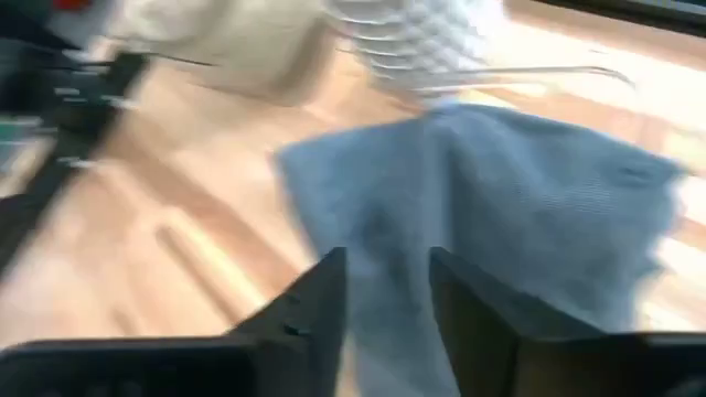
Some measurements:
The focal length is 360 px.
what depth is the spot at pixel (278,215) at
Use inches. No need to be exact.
14 in.
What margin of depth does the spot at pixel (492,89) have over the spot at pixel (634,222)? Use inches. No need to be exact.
3 in.
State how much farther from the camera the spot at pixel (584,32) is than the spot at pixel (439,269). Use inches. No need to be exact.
8 in.
